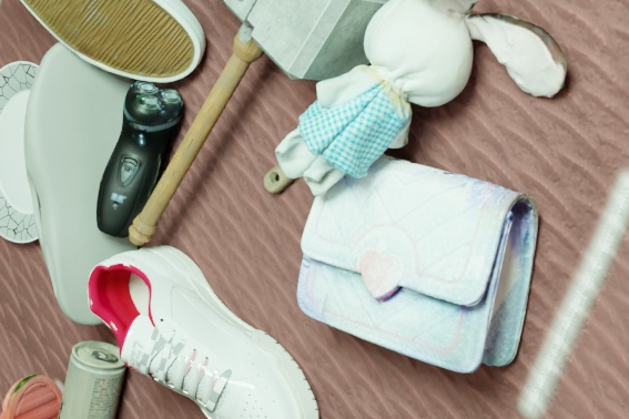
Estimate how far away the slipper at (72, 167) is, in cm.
95.1
